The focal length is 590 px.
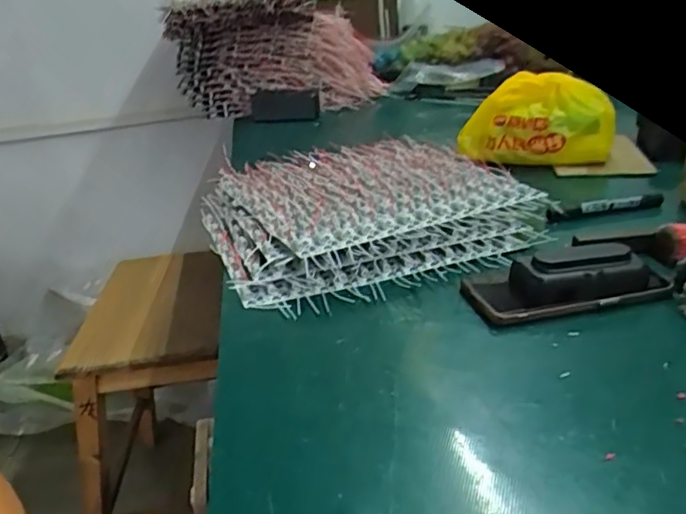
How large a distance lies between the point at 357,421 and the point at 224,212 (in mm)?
375

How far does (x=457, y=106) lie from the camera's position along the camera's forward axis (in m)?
1.084

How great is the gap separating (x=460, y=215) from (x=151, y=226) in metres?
1.055

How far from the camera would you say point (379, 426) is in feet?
1.223

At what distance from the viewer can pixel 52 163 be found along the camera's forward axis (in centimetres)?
142.4

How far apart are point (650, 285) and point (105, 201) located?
1.305m

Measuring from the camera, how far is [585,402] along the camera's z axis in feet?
1.239

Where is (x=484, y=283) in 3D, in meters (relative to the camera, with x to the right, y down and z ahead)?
(0.126, 0.024, 0.523)

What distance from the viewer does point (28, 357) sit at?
4.839ft

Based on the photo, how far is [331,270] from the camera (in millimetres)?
538

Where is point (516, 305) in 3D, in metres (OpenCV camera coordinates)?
(0.144, 0.040, 0.490)

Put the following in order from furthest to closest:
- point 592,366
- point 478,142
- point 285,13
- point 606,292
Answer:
point 285,13
point 478,142
point 606,292
point 592,366

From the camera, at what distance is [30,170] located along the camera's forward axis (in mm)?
1430

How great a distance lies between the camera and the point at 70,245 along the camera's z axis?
4.990 ft

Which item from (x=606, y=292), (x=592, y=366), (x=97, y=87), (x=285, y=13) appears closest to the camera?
(x=592, y=366)

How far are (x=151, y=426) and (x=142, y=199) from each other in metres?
0.534

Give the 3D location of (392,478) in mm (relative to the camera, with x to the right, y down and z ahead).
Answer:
(28, 125, 334)

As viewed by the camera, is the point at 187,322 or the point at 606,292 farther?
the point at 187,322

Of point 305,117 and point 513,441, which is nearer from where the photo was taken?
point 513,441

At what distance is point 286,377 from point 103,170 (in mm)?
1171

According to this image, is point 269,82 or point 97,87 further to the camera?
point 97,87

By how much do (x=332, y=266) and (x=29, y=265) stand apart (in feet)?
4.157

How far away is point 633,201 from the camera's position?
2.073 feet
